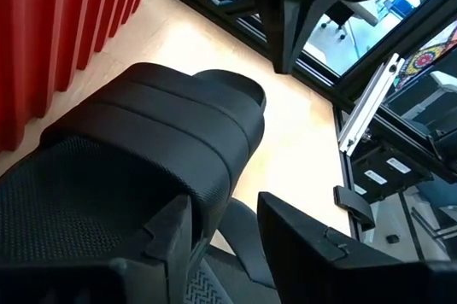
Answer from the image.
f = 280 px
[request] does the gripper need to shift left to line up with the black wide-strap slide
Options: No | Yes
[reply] Yes
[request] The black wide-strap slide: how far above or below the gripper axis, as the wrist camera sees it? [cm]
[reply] 1.0 cm down.
